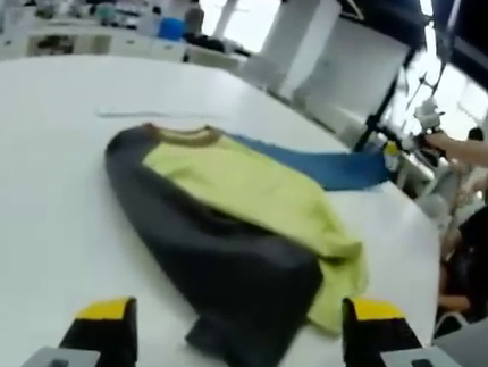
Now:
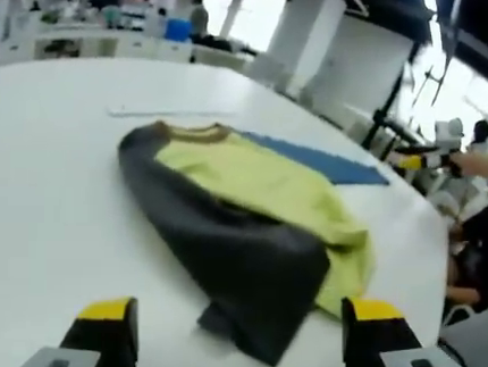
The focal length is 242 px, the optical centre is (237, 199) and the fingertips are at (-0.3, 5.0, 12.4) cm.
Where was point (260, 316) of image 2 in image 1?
[251, 332]
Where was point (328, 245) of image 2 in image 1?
[321, 258]
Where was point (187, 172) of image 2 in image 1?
[175, 177]
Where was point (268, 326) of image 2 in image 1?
[259, 342]
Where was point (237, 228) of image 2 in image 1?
[228, 239]
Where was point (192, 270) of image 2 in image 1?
[179, 284]
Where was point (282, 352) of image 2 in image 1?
out of view
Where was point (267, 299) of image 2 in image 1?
[258, 314]
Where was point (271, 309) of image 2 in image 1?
[263, 325]
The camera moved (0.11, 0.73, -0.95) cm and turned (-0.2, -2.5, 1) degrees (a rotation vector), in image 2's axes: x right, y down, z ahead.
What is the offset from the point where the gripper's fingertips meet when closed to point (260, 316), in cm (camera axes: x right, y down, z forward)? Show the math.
Same point in image 1: (251, 332)
Lens distortion: too large to triangulate
Depth by eye ≈ 16.0 cm
Right of the camera ≈ 1.7 cm
Down from the camera ≈ 8.5 cm
Offset = (right, down, depth) - fingertips = (1.7, 8.5, 16.0) - (-0.3, 5.0, 12.4) = (2.0, 3.5, 3.6) cm
Would the fingertips close on that exact spot? no
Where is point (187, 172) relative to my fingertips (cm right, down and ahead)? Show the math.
Same point in image 1: (175, 177)
Lens distortion: small
Without the rotation = (175, 177) rotated by (0.2, 2.5, -1) degrees = (186, 177)
Parallax in y = 177 - 172 = 5 px, too small to triangulate
Depth by eye ≈ 28.5 cm
Right of the camera ≈ -6.0 cm
Down from the camera ≈ -3.3 cm
Offset = (right, down, depth) - fingertips = (-6.0, -3.3, 28.5) - (-0.3, 5.0, 12.4) = (-5.7, -8.3, 16.1) cm
Would the fingertips close on that exact spot? no
